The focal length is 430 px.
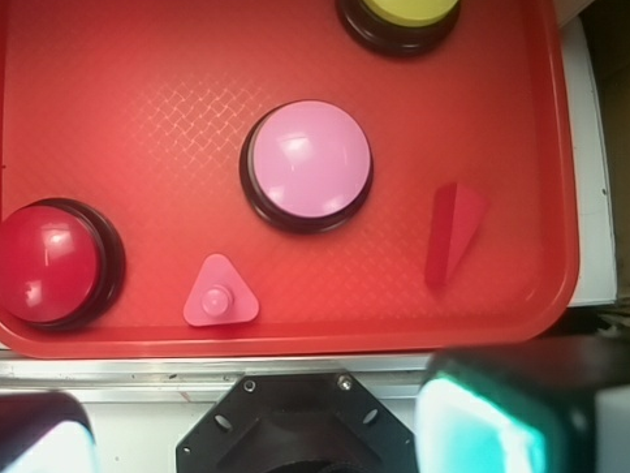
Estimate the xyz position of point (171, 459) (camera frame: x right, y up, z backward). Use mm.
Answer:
(-97, -152, -274)

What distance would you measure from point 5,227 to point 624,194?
43.3 cm

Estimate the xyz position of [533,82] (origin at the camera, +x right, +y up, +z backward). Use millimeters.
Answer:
(160, 113, -330)

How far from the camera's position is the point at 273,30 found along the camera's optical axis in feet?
1.014

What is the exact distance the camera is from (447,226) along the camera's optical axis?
292mm

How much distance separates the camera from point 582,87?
0.339 metres

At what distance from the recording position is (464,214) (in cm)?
28.7

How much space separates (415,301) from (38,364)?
267 millimetres

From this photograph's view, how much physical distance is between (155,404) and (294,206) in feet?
0.541

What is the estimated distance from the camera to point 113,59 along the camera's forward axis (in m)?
0.293

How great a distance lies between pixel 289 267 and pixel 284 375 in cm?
7.2

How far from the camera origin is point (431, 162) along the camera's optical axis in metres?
0.314

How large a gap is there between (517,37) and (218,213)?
0.847 ft

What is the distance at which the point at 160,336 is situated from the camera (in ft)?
0.885

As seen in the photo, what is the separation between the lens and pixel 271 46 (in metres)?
0.308

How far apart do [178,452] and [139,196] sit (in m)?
0.173

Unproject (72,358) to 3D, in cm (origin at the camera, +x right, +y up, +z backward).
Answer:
(-15.9, -8.0, -26.0)

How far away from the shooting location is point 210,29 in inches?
11.95
